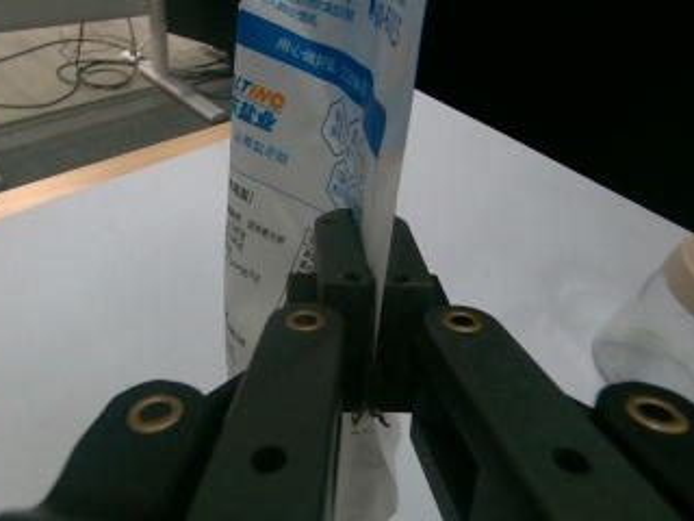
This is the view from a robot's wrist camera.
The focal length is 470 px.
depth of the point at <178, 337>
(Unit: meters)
0.268
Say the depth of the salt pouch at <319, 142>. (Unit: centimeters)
12.6
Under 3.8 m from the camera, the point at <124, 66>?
Yep
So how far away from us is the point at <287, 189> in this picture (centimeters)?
13.9
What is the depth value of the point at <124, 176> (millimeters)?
363
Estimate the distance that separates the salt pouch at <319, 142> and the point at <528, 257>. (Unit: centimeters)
31.0
